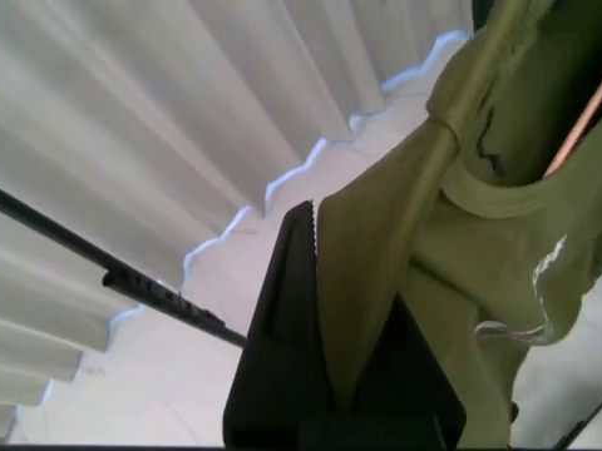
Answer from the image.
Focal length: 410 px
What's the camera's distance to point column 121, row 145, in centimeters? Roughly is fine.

112

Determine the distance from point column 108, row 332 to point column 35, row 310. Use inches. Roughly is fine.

12

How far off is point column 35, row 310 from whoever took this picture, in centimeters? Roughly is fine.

126

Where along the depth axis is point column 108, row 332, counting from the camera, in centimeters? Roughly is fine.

149

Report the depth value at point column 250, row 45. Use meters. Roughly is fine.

1.14

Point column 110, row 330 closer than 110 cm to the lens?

No.

